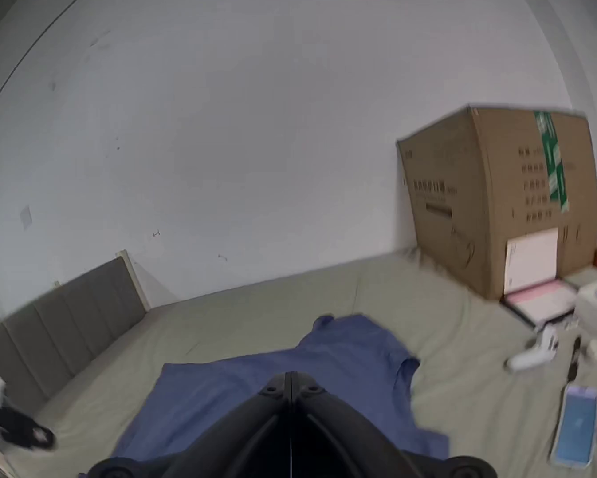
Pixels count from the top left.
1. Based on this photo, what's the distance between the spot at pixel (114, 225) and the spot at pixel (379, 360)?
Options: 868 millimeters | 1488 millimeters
1488 millimeters
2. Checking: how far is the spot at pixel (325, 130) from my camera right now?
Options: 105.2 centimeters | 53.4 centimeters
105.2 centimeters
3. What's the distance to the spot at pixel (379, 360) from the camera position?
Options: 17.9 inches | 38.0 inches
17.9 inches
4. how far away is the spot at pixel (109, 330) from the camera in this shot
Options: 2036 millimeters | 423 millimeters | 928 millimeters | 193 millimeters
928 millimeters
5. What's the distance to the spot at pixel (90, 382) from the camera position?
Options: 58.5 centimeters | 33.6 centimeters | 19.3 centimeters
58.5 centimeters
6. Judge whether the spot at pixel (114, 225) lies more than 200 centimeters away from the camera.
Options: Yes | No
No
